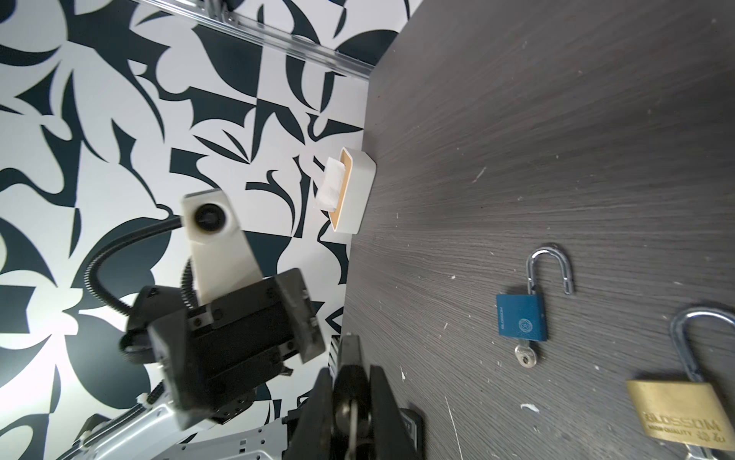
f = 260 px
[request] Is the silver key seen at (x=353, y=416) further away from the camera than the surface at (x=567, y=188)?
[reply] No
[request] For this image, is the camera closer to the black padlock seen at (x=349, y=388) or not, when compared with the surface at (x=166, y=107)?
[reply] Yes
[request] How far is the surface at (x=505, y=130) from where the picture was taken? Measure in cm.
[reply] 26.9
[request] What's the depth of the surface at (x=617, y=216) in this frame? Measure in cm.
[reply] 17.6
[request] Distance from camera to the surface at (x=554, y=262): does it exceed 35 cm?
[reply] No
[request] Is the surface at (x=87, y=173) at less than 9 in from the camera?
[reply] No
